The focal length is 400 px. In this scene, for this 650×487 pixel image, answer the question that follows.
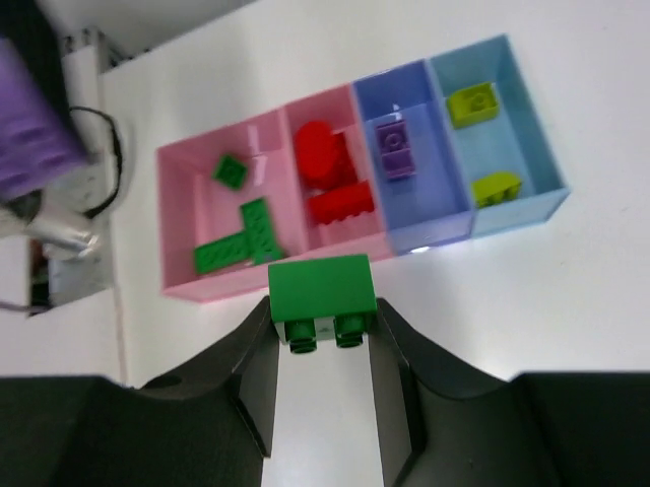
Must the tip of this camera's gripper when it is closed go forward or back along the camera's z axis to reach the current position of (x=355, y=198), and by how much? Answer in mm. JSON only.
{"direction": "forward", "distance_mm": 249}

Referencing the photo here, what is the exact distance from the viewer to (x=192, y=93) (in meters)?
0.539

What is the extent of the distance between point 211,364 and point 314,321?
0.042 m

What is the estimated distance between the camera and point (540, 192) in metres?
0.372

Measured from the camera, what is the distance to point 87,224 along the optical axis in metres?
0.499

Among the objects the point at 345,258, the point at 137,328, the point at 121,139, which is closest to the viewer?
the point at 345,258

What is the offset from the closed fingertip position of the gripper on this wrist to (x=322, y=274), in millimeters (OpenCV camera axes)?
(0, -14, -25)

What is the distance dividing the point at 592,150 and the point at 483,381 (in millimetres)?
407

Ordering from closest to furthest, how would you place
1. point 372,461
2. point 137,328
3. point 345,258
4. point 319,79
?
point 345,258
point 372,461
point 137,328
point 319,79

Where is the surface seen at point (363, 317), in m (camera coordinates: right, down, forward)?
(0.009, 0.021, 0.123)

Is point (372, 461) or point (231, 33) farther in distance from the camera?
point (231, 33)

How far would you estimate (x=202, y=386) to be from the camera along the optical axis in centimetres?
7.0

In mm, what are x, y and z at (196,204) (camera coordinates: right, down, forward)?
(-163, -53, 479)

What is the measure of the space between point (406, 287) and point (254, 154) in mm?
237

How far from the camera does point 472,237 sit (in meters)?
0.391

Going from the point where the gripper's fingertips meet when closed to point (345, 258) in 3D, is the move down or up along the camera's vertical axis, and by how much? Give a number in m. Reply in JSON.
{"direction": "up", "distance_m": 0.019}

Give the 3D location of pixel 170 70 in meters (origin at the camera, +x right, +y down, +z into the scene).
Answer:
(-0.230, -0.253, 0.563)

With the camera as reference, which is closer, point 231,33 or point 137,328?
point 137,328

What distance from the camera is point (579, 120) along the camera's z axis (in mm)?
398

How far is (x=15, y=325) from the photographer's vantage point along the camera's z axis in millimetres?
503

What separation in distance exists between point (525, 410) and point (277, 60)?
55.2 cm

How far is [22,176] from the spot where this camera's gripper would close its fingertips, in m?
0.136

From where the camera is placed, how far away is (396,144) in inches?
15.41

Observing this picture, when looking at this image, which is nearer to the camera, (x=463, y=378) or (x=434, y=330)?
(x=463, y=378)

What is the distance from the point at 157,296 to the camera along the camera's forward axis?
466 mm

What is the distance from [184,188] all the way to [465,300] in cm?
33.4

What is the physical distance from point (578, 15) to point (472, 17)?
0.109m
